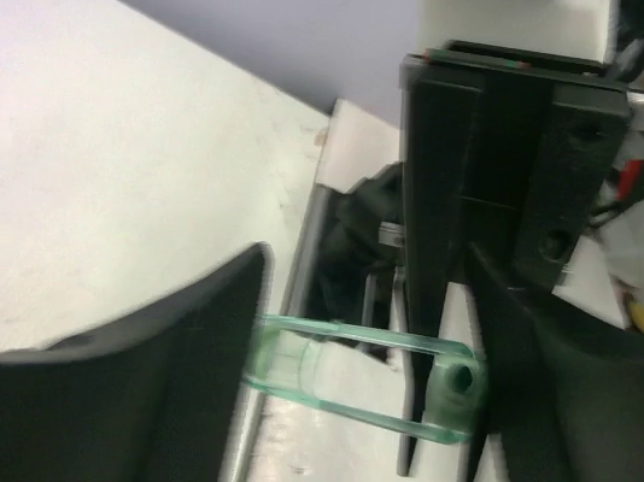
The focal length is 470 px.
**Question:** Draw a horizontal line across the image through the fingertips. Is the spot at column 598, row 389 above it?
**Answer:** No.

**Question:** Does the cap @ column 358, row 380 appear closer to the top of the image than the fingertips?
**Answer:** No.

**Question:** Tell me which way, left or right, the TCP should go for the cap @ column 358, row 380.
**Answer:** Should be left.

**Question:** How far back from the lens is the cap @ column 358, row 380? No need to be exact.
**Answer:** Somewhere near 0.47m.

